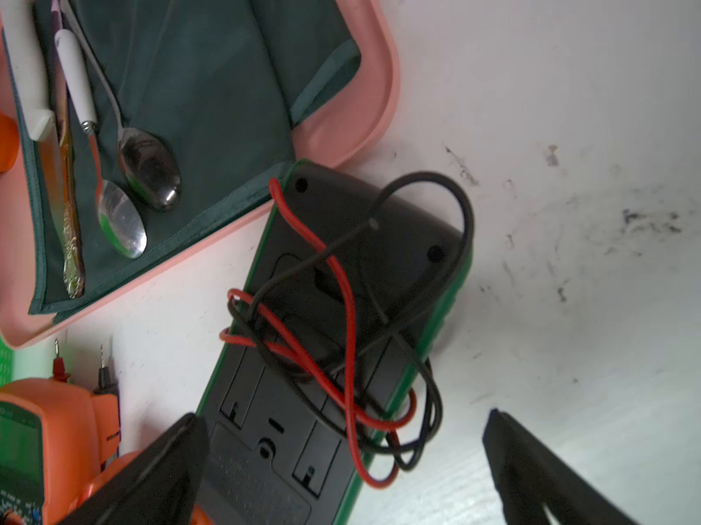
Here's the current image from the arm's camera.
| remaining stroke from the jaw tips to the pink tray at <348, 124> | 10 centimetres |
